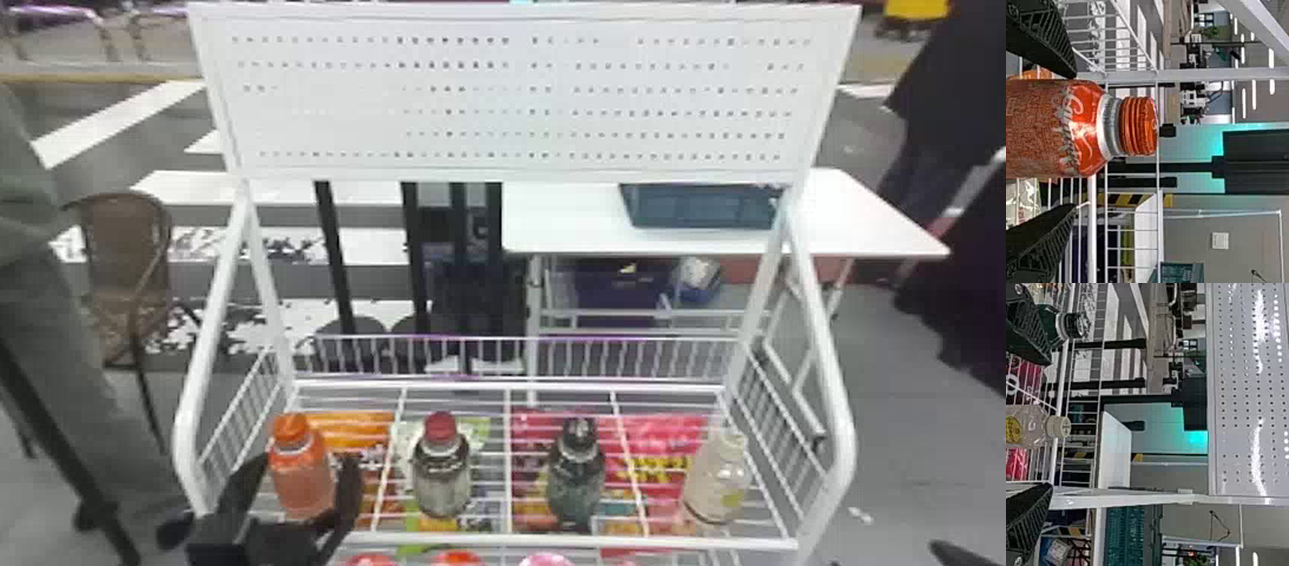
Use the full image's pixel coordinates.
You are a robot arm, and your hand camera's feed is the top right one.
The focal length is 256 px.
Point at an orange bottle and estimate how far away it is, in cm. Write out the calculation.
Pixel: (1038, 126)
Edge pixels: (1061, 79), (1061, 176)
Size in pixels = 176 - 79 = 97 px
Physical size ≈ 5.8 cm
Distance = focal length · physical size / size in pixels = 256 · 5.8 / 97 = 15.3 cm
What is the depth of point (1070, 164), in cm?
14.8
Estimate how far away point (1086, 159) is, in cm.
15.0
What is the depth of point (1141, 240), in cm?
106.1
